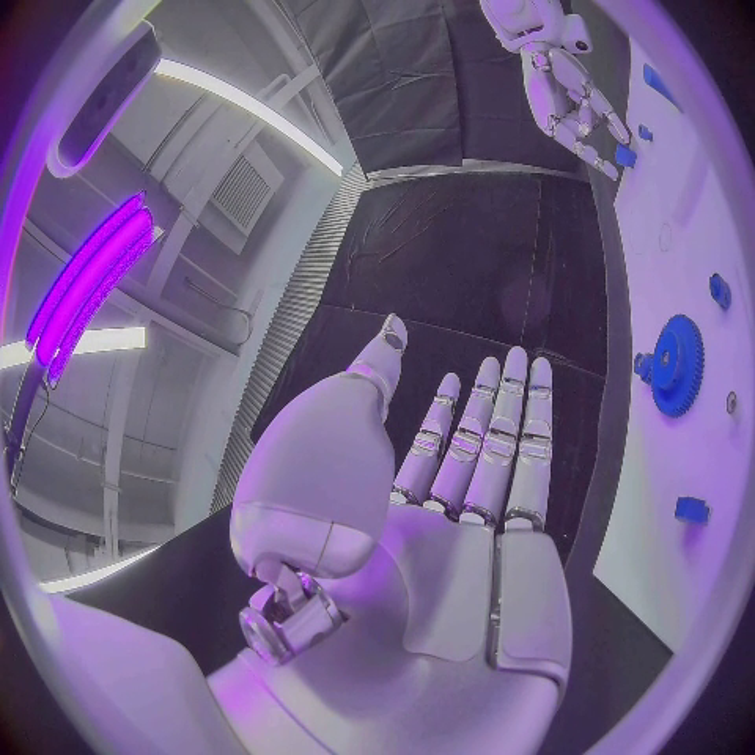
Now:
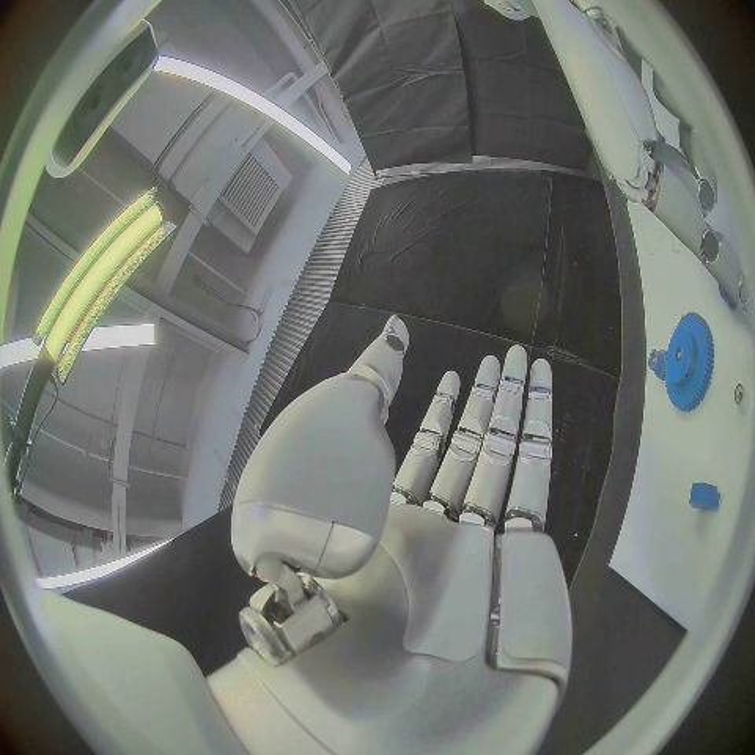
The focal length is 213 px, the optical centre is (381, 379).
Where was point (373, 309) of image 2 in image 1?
[364, 311]
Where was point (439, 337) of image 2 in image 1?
[428, 339]
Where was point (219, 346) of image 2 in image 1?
[210, 349]
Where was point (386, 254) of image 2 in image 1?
[376, 256]
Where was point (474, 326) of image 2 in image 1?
[463, 328]
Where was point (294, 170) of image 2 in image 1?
[286, 172]
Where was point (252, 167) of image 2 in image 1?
[243, 168]
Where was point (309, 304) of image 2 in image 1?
[299, 306]
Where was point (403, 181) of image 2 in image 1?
[393, 184]
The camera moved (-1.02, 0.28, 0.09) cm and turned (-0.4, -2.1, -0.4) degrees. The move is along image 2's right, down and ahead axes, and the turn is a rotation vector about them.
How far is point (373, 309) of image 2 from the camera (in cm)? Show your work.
In image 1: (364, 311)
Lens distortion: too large to triangulate
Depth ≈ 95.5 cm
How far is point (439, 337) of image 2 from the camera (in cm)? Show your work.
In image 1: (428, 339)
Lens distortion: small
Without the rotation = (428, 339) rotated by (0.4, 2.1, 0.4) degrees = (437, 337)
Parallax in x = 437 - 439 = -2 px, too small to triangulate
Depth ≈ 76.8 cm
